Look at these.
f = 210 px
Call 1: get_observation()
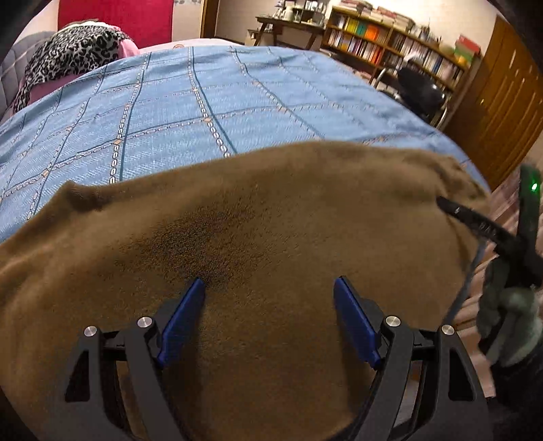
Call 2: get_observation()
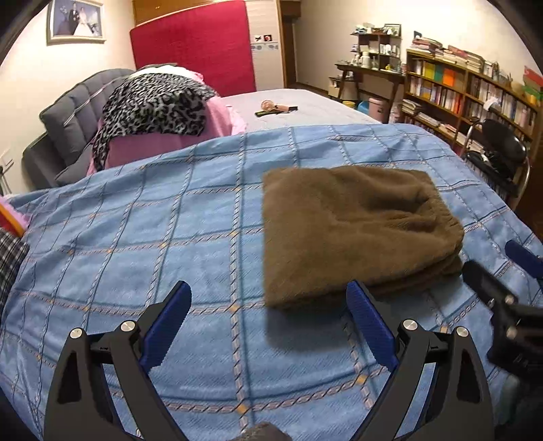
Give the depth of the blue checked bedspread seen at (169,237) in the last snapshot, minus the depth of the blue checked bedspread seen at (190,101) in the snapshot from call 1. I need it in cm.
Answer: 5 cm
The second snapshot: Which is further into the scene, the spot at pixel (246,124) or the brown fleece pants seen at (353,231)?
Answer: the spot at pixel (246,124)
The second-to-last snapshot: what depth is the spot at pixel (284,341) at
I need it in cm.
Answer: ~10 cm
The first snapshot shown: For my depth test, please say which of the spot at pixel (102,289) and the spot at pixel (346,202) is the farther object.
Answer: the spot at pixel (346,202)
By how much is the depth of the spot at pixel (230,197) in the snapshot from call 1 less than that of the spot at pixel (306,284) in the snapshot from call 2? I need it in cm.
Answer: 6 cm
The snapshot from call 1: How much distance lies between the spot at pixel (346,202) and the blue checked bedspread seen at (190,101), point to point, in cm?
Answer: ~30 cm
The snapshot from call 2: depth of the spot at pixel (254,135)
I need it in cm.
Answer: ~53 cm
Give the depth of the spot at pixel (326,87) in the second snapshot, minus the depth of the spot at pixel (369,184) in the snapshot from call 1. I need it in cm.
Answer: 354 cm
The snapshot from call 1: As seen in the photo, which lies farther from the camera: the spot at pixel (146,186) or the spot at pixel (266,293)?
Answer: the spot at pixel (146,186)
